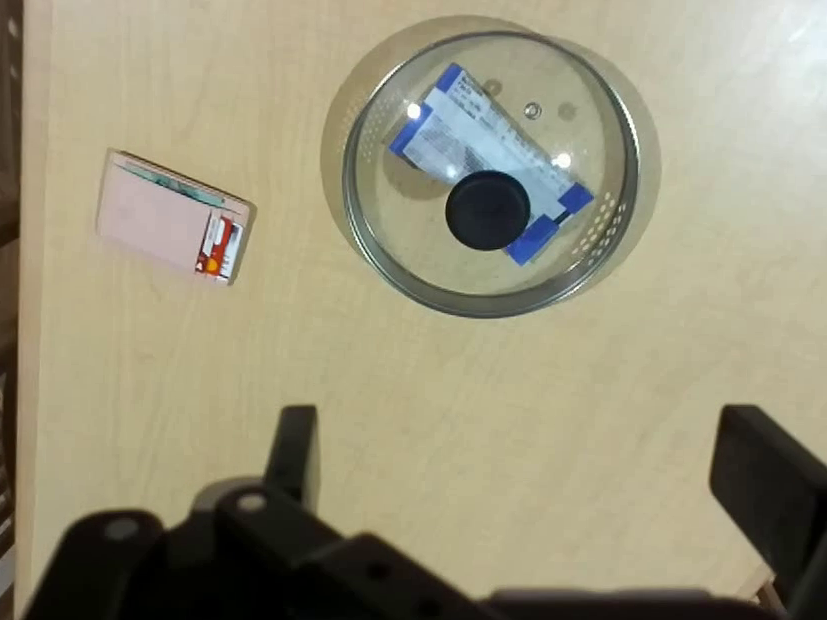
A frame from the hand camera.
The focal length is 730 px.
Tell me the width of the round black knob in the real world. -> 53 millimeters
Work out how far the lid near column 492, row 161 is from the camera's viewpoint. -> 513 millimeters
